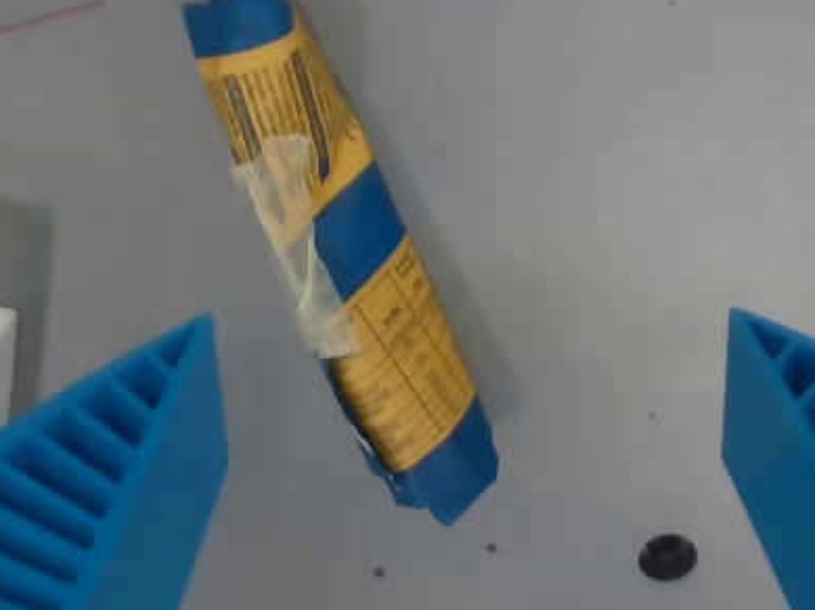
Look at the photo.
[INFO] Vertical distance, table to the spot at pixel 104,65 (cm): 0.0
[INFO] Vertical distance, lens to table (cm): 32.4
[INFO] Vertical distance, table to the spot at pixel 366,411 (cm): 3.5
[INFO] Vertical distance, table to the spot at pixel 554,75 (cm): 0.0
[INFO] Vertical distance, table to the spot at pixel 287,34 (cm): 3.1
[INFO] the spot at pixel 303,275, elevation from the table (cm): 3.5
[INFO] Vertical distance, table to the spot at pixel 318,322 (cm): 3.7
